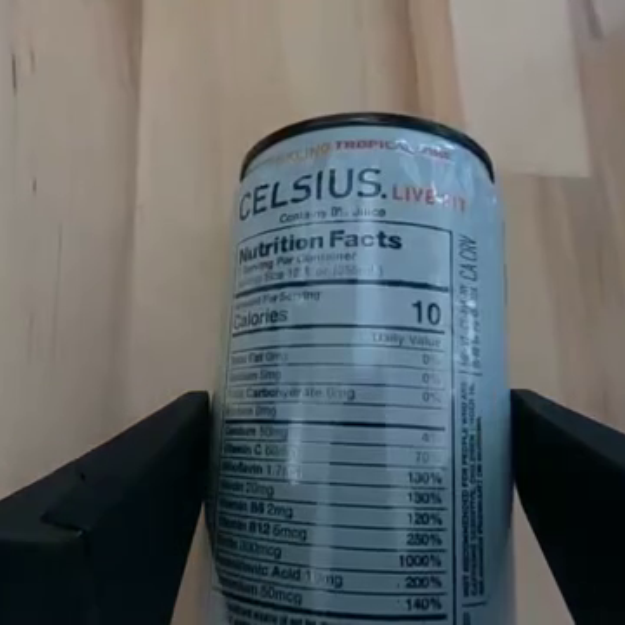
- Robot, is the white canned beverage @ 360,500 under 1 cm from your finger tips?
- No.
